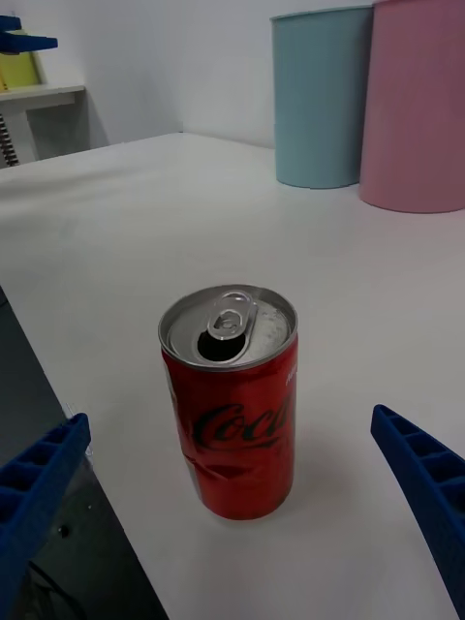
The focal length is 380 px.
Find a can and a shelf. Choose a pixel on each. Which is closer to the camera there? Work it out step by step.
Can: pixel (232, 407), depth ≈ 13.2 cm
Shelf: pixel (38, 92), depth ≈ 148.1 cm
Depths: 13.2 < 148.1
Answer: can
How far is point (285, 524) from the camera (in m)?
0.18
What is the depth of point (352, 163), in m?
0.57
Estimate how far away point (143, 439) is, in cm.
22.6
